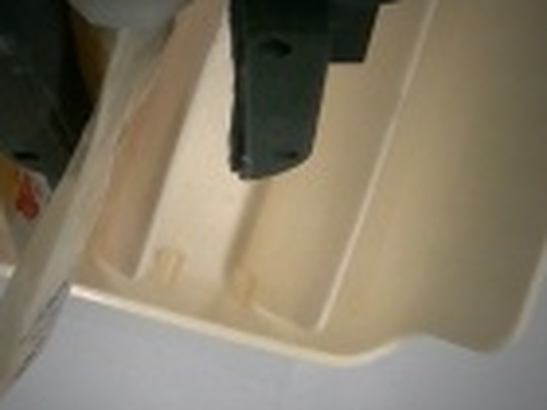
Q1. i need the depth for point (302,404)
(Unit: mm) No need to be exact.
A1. 287

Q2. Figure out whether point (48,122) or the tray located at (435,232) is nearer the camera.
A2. point (48,122)

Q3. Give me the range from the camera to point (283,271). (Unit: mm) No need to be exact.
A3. 241

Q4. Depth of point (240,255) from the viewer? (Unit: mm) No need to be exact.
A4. 266

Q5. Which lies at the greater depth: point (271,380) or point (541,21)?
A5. point (271,380)

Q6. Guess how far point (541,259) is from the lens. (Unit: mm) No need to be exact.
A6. 203

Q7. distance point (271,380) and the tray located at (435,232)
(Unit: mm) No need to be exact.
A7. 82

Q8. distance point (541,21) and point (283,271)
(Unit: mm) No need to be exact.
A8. 98

